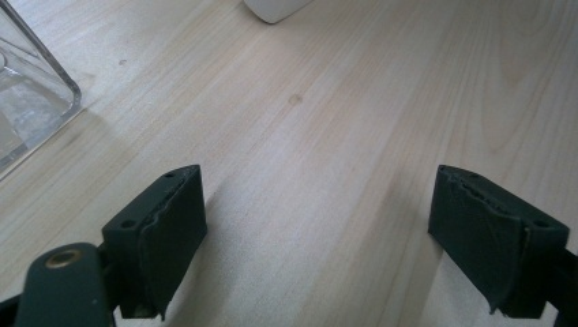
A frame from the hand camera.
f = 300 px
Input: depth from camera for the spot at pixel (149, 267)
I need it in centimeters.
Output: 6.2 cm or so.
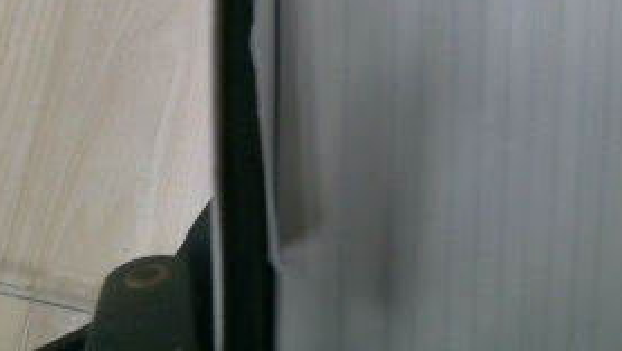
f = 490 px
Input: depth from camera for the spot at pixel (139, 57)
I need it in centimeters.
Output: 24.9 cm or so.
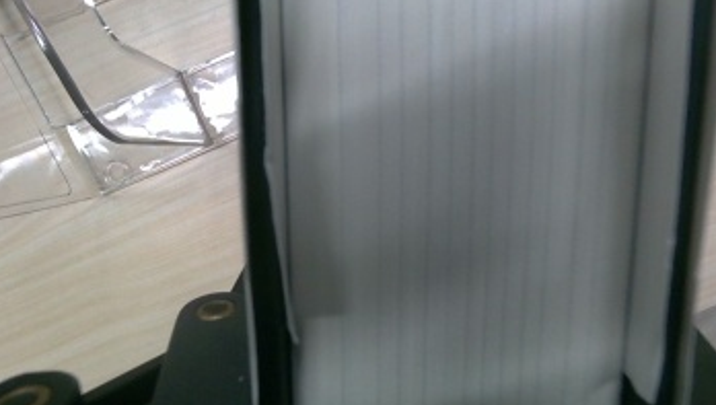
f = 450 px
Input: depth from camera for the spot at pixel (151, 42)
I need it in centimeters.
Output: 26.1 cm or so.
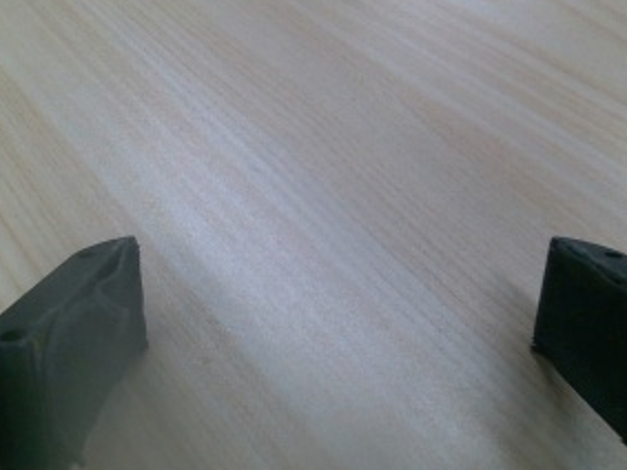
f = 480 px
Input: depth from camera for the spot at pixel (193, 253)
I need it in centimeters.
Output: 11.2 cm or so.
